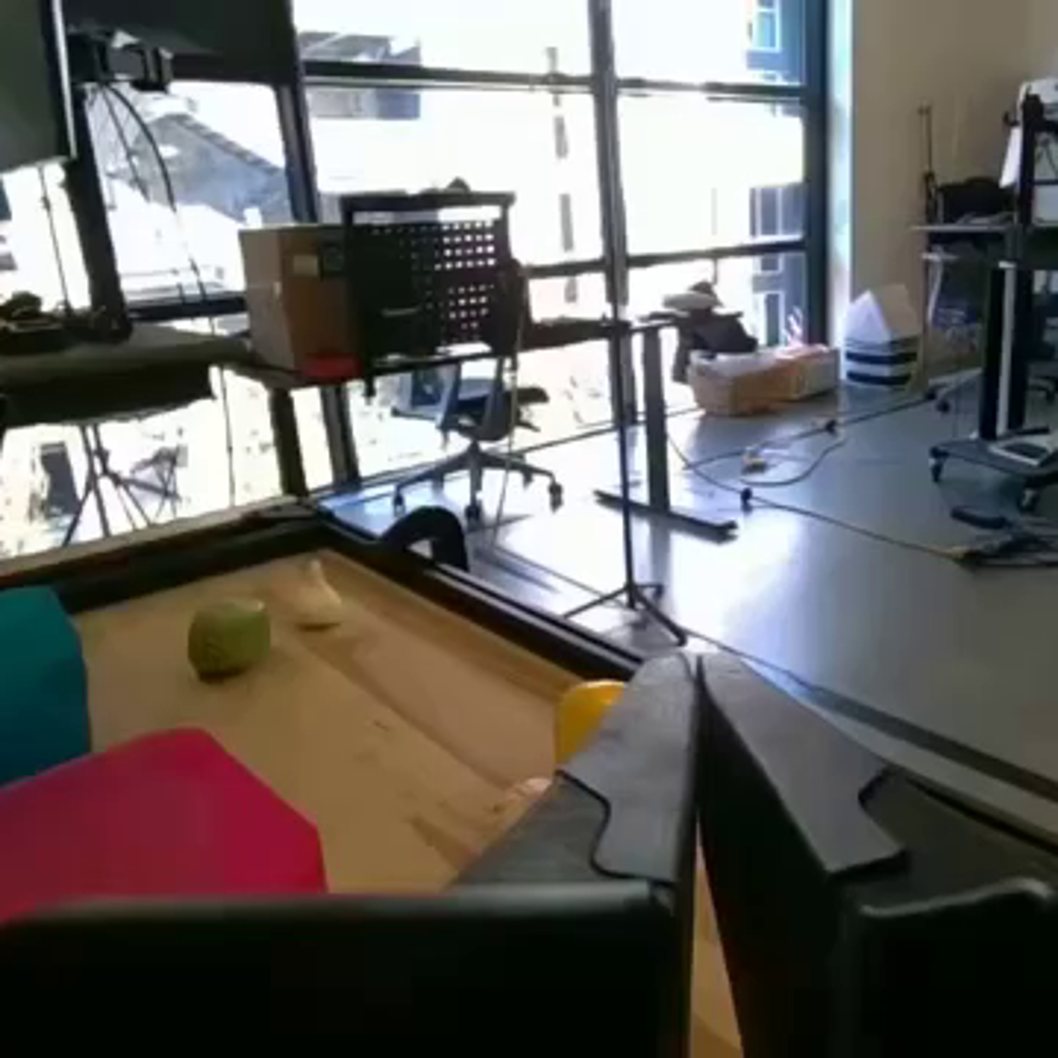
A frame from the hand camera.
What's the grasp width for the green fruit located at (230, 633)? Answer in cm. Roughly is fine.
4 cm

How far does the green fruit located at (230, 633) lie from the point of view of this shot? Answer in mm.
564 mm

